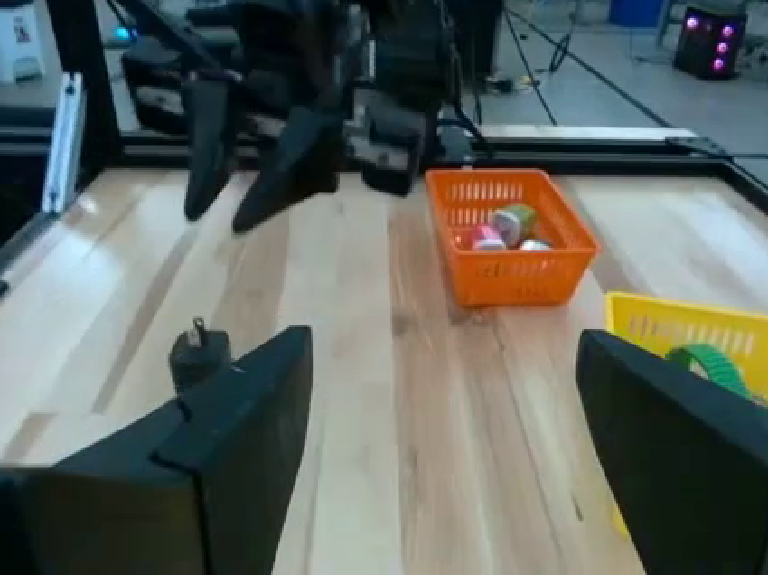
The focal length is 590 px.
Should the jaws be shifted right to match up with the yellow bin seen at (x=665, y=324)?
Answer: yes
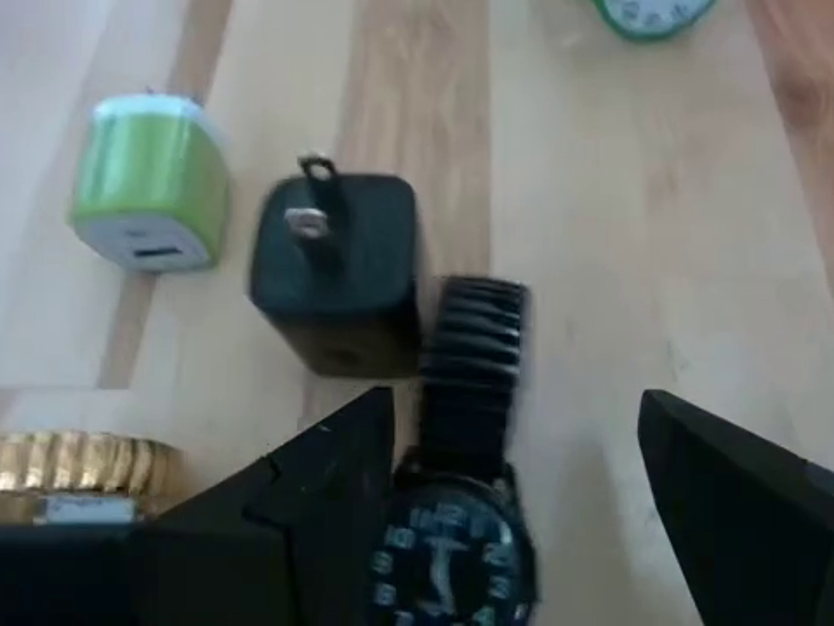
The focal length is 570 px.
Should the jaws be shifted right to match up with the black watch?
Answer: no
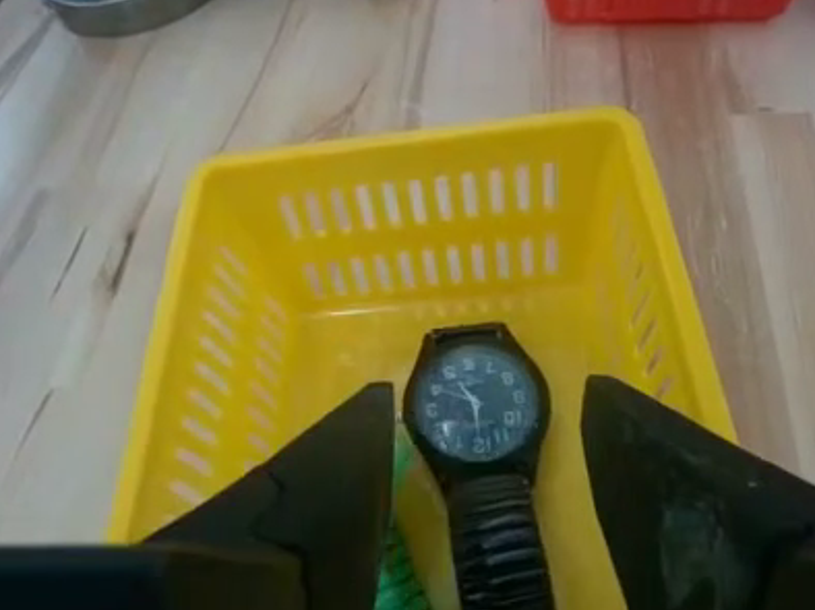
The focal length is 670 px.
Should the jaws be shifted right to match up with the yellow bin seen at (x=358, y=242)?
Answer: no
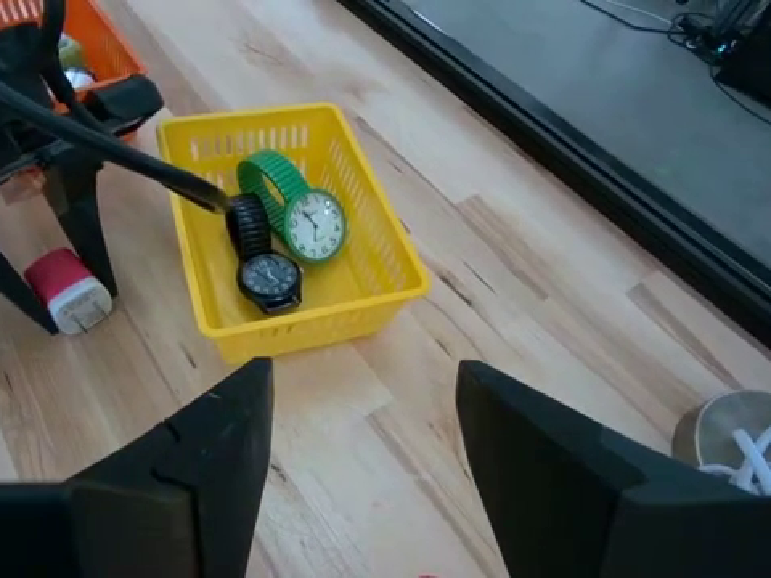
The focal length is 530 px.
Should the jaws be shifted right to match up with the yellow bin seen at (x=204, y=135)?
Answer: no
